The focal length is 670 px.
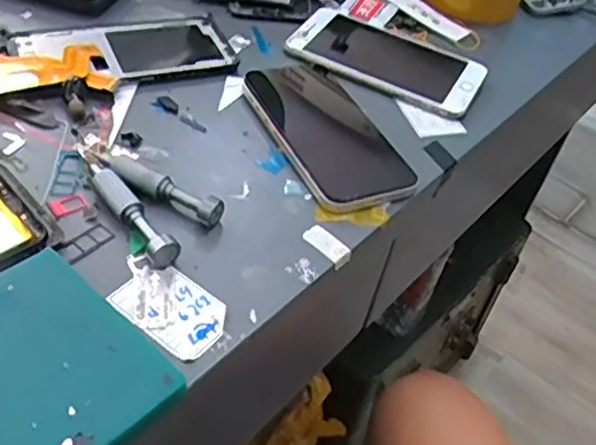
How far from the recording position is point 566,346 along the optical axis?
131.4 cm

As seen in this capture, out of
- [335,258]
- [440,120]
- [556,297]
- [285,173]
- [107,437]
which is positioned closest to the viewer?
[107,437]

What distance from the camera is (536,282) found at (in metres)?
1.47

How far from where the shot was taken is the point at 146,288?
14.04 inches

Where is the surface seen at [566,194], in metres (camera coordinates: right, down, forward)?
(0.714, -0.075, 1.771)

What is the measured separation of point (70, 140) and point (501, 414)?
3.218 ft

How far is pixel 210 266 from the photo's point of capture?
1.224 feet

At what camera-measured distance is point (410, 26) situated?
0.62 metres

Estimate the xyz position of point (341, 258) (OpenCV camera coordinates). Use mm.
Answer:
(26, 22, 397)

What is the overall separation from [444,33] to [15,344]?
0.47 metres

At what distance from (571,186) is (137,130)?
1582 mm

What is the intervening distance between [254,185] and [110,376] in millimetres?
169

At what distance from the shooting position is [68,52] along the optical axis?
19.17 inches

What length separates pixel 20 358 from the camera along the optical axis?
0.30 meters

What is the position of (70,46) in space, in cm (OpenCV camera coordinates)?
(-16.8, -13.0, 49.3)

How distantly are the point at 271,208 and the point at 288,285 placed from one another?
6.5 cm

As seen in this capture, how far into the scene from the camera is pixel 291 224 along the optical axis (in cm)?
41.0

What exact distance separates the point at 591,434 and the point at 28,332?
44.12 inches

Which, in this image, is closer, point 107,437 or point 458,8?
point 107,437

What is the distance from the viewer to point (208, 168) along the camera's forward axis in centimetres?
43.6

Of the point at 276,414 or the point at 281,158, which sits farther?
the point at 276,414

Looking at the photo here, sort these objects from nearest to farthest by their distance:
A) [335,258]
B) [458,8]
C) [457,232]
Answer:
[335,258]
[458,8]
[457,232]

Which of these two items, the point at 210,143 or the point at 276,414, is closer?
the point at 210,143
